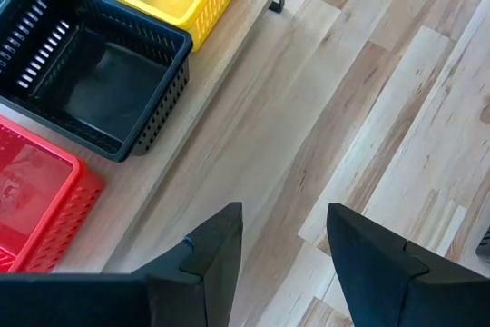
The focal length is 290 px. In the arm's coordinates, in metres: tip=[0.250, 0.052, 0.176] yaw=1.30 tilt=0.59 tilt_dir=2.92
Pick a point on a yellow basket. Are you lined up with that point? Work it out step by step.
Yellow basket: pixel (193, 14)
Spot straight below the gripper: (282, 230)
Offset right in the image: about -0.068 m
Offset up in the image: about 0.165 m
Image right, in the arm's axes = (cos(yaw), sin(yaw)) = (cos(1.30), sin(1.30)) = (0.267, 0.964)
Image up, in the arm's axes = (-sin(yaw), cos(yaw)) = (-0.964, 0.267)
Move = offset right * image right + offset up * image up = -0.068 * (0.267, 0.964) + 0.165 * (-0.964, 0.267) = (-0.177, -0.021) m
Target = tip + move = (0.250, 0.052) + (-0.177, -0.021) = (0.073, 0.031) m
Distance to move = sqrt((-0.177)^2 + (-0.021)^2) = 0.178 m
Lined up (within 0.02 m)? 0.178 >= 0.02, so no
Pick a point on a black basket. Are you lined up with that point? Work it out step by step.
Black basket: pixel (81, 63)
Spot straight below the gripper: (282, 230)
Offset right in the image: about -0.205 m
Offset up in the image: about 0.169 m
Image right, in the arm's axes = (cos(yaw), sin(yaw)) = (cos(1.30), sin(1.30)) = (0.267, 0.964)
Image up, in the arm's axes = (-sin(yaw), cos(yaw)) = (-0.964, 0.267)
Move = offset right * image right + offset up * image up = -0.205 * (0.267, 0.964) + 0.169 * (-0.964, 0.267) = (-0.218, -0.152) m
Target = tip + move = (0.250, 0.052) + (-0.218, -0.152) = (0.032, -0.100) m
Distance to move = sqrt((-0.218)^2 + (-0.152)^2) = 0.266 m
Lined up (within 0.02 m)? 0.266 >= 0.02, so no
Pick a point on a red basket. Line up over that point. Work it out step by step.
Red basket: pixel (36, 190)
Spot straight below the gripper: (282, 230)
Offset right in the image: about -0.243 m
Offset up in the image: about 0.039 m
Image right, in the arm's axes = (cos(yaw), sin(yaw)) = (cos(1.30), sin(1.30)) = (0.267, 0.964)
Image up, in the arm's axes = (-sin(yaw), cos(yaw)) = (-0.964, 0.267)
Move = offset right * image right + offset up * image up = -0.243 * (0.267, 0.964) + 0.039 * (-0.964, 0.267) = (-0.102, -0.224) m
Target = tip + move = (0.250, 0.052) + (-0.102, -0.224) = (0.148, -0.172) m
Distance to move = sqrt((-0.102)^2 + (-0.224)^2) = 0.246 m
Lined up before the move (within 0.02 m)? 0.246 >= 0.02, so no
